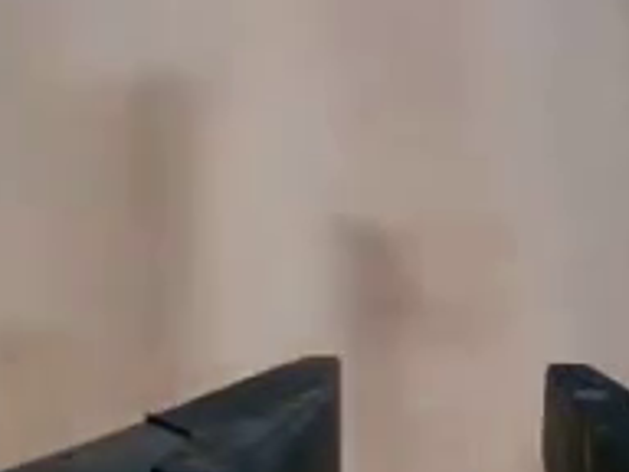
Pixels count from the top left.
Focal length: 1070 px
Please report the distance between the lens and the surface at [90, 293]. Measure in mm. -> approx. 275 mm
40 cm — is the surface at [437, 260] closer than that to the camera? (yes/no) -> yes
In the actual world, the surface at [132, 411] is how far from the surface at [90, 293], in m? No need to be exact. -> approx. 0.03 m
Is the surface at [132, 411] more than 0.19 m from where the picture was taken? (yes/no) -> yes
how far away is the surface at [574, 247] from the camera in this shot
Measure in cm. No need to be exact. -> approx. 24 cm
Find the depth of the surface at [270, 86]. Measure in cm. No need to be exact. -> approx. 28 cm
